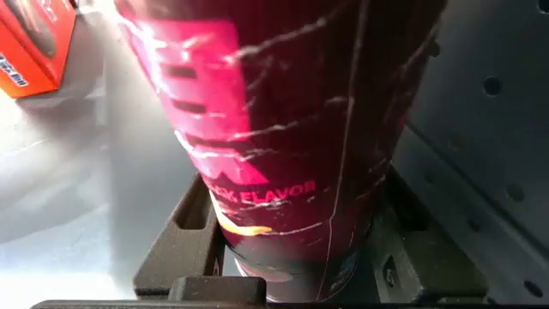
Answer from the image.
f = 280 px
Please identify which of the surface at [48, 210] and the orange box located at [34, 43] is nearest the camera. The nearer one is the surface at [48, 210].
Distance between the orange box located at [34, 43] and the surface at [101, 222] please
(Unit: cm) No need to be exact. Roughly 18 cm.
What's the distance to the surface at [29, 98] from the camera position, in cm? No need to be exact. Depth: 27 cm.
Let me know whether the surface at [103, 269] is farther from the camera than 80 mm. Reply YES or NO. YES
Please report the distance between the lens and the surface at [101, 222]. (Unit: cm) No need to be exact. Depth: 18 cm.
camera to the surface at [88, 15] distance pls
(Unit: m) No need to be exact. That's 0.38 m.
